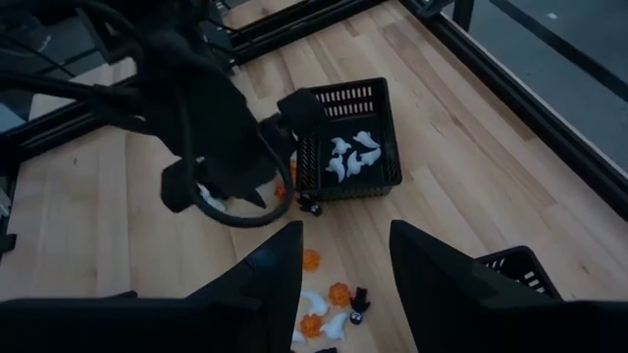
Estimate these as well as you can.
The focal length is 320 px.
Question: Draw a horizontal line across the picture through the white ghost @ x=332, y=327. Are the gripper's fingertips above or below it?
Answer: above

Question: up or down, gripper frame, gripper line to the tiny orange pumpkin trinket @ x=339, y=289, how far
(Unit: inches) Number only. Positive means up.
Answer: -6.7

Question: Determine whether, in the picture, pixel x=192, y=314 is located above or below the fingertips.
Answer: below

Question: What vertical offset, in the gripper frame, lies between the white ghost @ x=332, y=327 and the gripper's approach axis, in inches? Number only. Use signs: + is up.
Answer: -7.5

